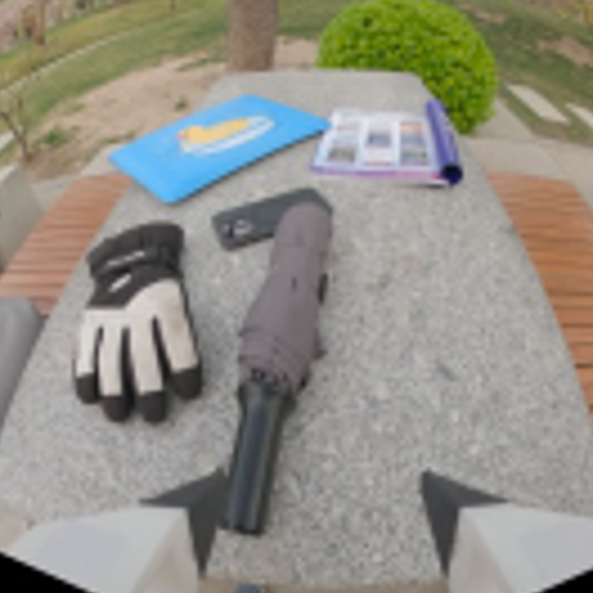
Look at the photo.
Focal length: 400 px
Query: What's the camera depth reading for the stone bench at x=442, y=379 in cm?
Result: 32.8
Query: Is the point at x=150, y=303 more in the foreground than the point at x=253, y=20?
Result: yes
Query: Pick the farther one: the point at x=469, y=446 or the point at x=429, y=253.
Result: point at x=429, y=253
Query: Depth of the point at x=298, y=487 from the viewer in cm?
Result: 27.3
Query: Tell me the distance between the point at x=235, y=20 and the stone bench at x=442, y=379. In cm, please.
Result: 297.3
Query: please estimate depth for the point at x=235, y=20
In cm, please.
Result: 233.7
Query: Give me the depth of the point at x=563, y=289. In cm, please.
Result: 84.7
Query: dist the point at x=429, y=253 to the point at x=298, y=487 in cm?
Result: 30.1
